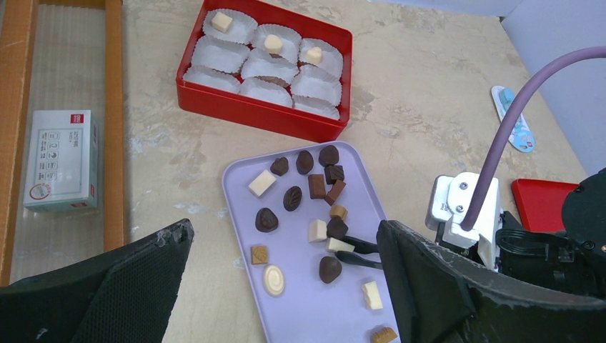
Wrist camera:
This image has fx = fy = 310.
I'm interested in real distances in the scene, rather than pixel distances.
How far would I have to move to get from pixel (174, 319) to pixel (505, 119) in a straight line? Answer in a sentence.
Measured in 3D, the distance from pixel (174, 319) to pixel (505, 119) is 369 millimeters.
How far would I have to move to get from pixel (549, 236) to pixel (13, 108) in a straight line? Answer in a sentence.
Measured in 3D, the distance from pixel (549, 236) to pixel (13, 108) is 557 millimeters.
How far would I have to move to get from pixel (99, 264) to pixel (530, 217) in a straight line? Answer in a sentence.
Measured in 3D, the distance from pixel (99, 264) to pixel (530, 217) is 675 millimeters.
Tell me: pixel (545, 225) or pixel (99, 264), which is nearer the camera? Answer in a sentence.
In the depth comparison of pixel (545, 225) and pixel (99, 264), the closer one is pixel (99, 264).
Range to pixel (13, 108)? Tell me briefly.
Pixel (13, 108) has a depth from the camera of 351 millimeters.
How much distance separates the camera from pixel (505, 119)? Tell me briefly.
Pixel (505, 119) lies at roughly 173 millimeters from the camera.
